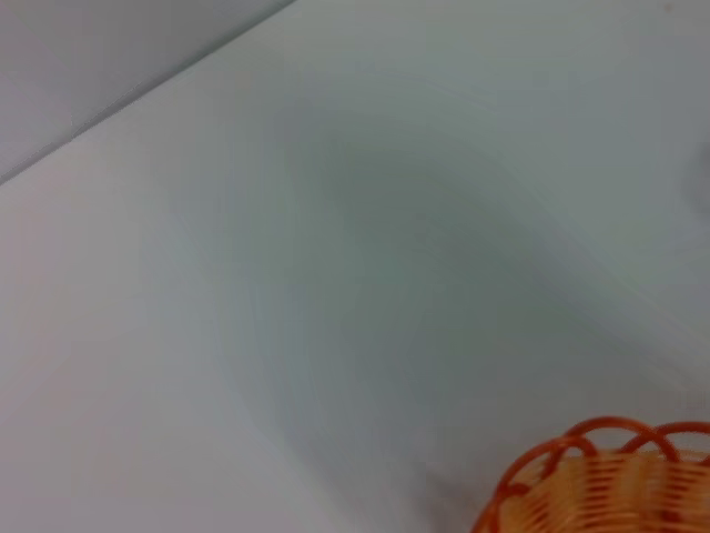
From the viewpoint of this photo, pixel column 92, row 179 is 312 millimeters away.
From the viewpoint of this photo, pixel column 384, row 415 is 266 millimeters away.
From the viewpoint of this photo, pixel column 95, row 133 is 326 millimeters away.
